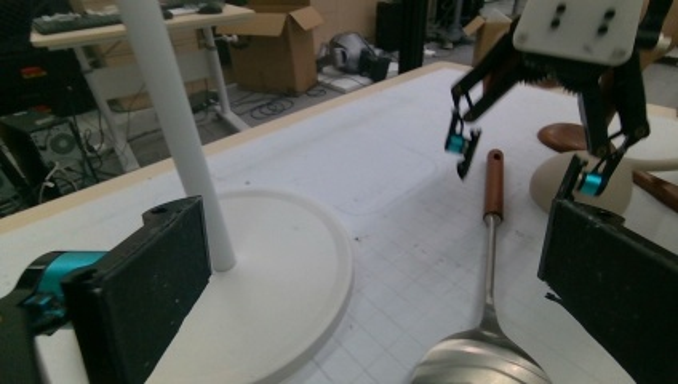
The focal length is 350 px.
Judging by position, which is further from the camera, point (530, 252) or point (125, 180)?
point (125, 180)

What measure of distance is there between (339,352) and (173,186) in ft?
0.919

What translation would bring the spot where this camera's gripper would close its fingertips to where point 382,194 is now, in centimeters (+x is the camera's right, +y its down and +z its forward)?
(3.7, -0.4, 25.4)

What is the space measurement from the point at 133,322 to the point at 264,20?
7.682 ft

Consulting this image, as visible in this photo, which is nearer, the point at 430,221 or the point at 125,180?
the point at 430,221

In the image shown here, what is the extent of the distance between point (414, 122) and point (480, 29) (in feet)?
8.175

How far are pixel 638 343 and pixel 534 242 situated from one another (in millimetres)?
263

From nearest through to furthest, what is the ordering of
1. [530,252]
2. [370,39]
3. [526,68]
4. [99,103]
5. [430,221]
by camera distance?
[526,68] < [530,252] < [430,221] < [99,103] < [370,39]

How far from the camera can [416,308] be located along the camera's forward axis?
25.2 centimetres

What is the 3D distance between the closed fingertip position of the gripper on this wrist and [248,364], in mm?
154

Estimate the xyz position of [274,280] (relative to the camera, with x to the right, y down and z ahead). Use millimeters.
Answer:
(-50, 68, 265)

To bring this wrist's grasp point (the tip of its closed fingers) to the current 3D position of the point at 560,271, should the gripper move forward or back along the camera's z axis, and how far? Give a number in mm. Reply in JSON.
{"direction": "back", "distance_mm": 27}

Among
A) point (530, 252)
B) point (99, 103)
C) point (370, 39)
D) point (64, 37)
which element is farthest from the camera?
point (370, 39)

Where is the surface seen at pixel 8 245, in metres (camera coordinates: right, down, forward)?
(-0.316, 0.052, 0.330)

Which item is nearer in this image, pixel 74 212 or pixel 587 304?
pixel 587 304

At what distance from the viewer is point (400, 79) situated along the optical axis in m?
0.678

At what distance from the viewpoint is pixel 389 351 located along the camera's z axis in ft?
0.745

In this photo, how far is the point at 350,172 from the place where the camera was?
1.331 ft

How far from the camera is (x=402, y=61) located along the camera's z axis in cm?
154.3

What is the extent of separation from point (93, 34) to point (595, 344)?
1.577 meters

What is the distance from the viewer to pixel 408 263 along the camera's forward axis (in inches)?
11.33

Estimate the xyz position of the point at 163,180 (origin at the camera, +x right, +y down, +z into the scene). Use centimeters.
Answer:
(-20.8, -1.3, 40.9)

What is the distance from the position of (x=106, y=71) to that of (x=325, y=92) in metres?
1.301

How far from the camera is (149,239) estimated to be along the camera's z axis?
6.7 centimetres

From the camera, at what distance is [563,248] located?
0.282 ft

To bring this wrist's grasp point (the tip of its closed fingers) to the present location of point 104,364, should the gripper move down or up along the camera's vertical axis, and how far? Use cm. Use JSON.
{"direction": "down", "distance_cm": 2.0}

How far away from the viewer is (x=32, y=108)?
2.135 metres
